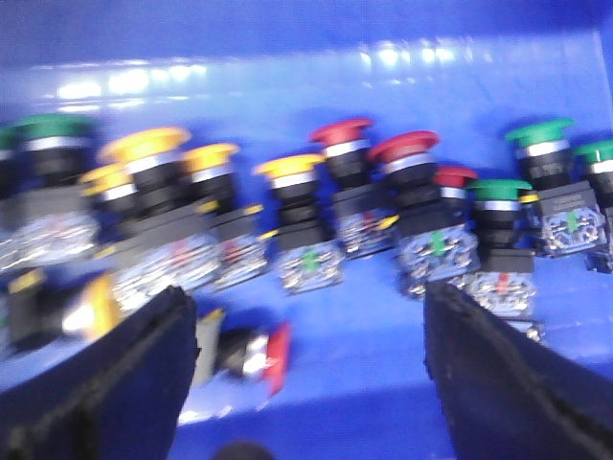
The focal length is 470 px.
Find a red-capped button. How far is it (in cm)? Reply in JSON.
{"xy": [343, 131], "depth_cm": 26.4}
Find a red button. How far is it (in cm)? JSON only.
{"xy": [450, 176], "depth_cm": 26.5}
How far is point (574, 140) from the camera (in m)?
0.30
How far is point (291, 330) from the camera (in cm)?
28.0
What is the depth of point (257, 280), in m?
0.28
